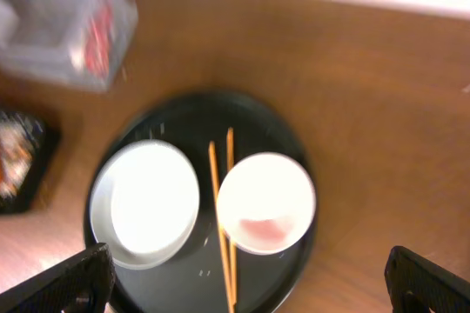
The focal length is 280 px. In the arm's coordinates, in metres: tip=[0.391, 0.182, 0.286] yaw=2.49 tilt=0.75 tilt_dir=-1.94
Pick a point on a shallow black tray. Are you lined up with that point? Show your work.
Shallow black tray: pixel (181, 286)
Spot straight below the gripper: (302, 244)
Offset right in the picture ≈ -0.170 m
Offset up in the picture ≈ -0.059 m
Picture right, in the arm's axes = (cos(yaw), sin(yaw)) = (cos(2.49), sin(2.49)) = (-0.795, 0.606)
Picture up, in the arm's axes = (-sin(yaw), cos(yaw)) = (-0.606, -0.795)
Move = offset right × picture right + offset up × picture up = -0.170 × (-0.795, 0.606) + (-0.059) × (-0.606, -0.795) = (0.171, -0.056) m
New position = tip + move = (0.391, 0.182) + (0.171, -0.056) = (0.562, 0.126) m
Distance to move = √(0.171² + (-0.056)²) = 0.180 m
Lined up (within 0.02 m)? 0.180 ≥ 0.02, so no
